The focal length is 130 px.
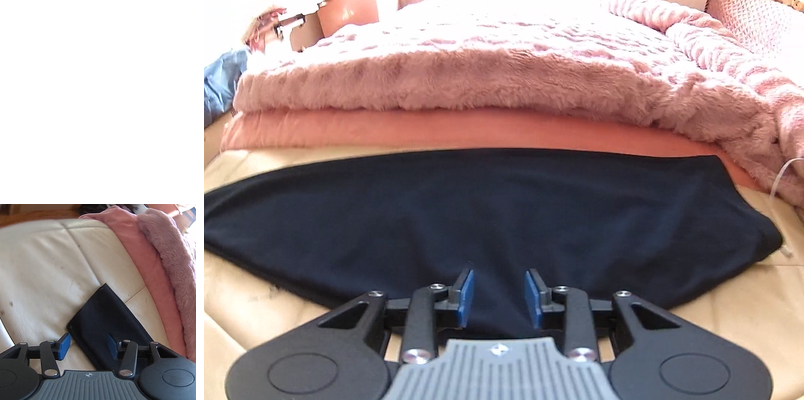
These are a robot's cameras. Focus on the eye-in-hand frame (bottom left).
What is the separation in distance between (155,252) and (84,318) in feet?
1.106

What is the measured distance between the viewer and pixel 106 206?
92.6 centimetres

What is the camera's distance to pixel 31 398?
3.7 cm

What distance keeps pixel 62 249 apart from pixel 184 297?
0.380 meters

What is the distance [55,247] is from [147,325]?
282 millimetres

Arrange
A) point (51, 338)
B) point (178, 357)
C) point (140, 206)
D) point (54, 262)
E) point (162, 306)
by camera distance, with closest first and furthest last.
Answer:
point (178, 357) → point (51, 338) → point (54, 262) → point (162, 306) → point (140, 206)

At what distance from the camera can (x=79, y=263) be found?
226 millimetres

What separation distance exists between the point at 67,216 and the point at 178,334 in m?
1.066

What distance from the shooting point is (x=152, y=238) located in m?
0.352

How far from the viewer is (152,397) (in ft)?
0.132

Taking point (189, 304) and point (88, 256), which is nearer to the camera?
point (88, 256)

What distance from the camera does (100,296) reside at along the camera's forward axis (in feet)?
0.726

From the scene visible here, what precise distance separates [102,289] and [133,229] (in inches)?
10.97

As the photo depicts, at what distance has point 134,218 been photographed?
371 millimetres

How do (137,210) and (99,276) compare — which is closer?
(99,276)

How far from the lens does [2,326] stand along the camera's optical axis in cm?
12.4

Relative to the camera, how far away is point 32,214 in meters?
0.645

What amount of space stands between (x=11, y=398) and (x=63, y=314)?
152 mm

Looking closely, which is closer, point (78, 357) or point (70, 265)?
point (78, 357)

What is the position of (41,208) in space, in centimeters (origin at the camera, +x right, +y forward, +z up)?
(-39.2, 67.8, 69.1)

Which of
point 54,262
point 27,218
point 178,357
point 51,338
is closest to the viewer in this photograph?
point 178,357

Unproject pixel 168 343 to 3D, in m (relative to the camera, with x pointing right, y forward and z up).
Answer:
(0.253, 0.382, -0.145)

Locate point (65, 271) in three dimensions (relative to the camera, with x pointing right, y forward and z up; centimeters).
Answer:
(-5.4, 20.2, 5.1)
